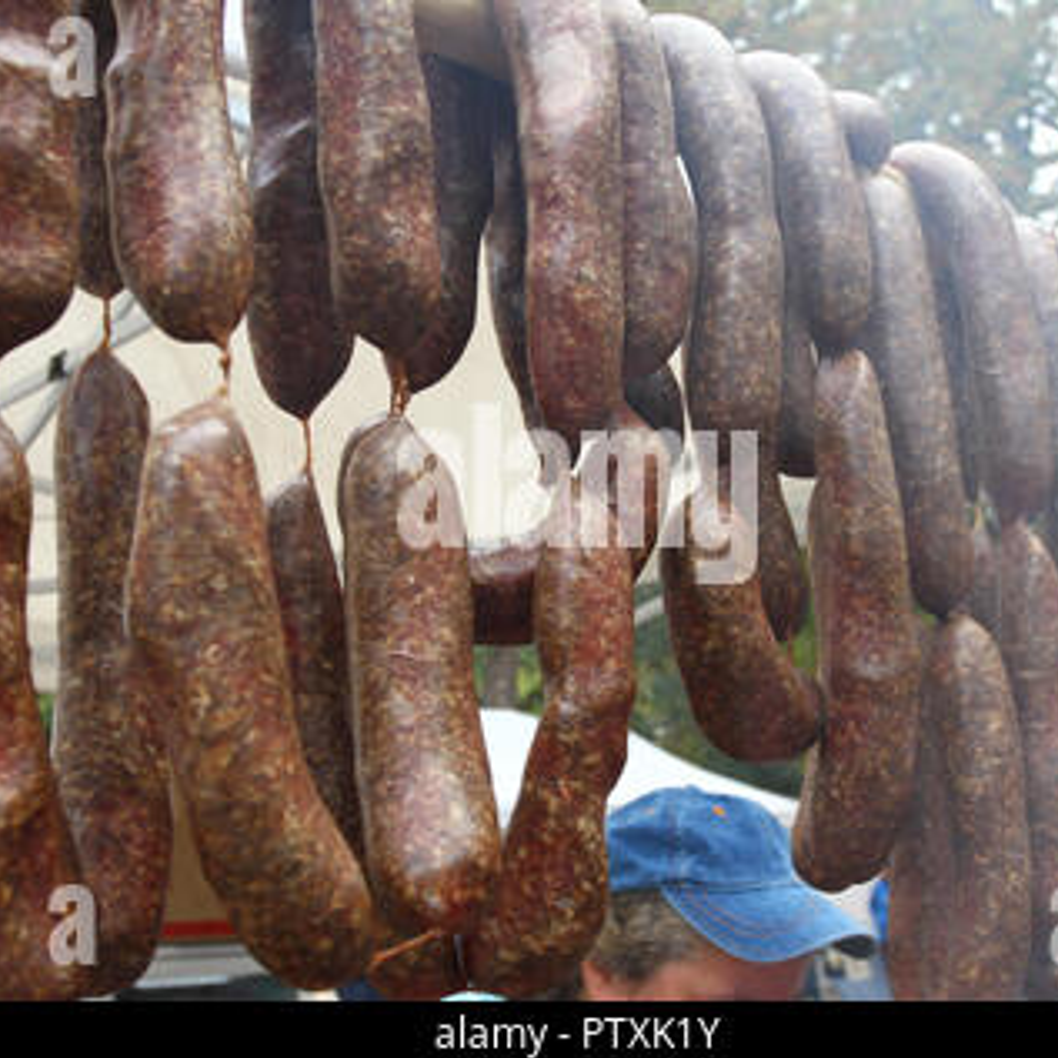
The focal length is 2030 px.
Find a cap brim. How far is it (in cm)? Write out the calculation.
Pixel: (769, 922)
Endpoints: (662, 892), (872, 939)
Apparent size = √((872 - 662)² + (939 - 892)²) = 215 px
Real size ≈ 16.7 cm
Distance from the camera = focal length × real size / apparent size = 2030 × 16.7 / 215 = 157.7 cm
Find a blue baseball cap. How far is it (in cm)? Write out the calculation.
Pixel: (725, 876)
Endpoints: (612, 812), (866, 956)
Apparent size = √((866 - 612)² + (956 - 812)²) = 292 px
Real size ≈ 23.4 cm
Distance from the camera = focal length × real size / apparent size = 2030 × 23.4 / 292 = 162.7 cm
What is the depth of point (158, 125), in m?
0.984
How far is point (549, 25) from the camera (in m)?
1.079
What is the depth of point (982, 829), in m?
1.163
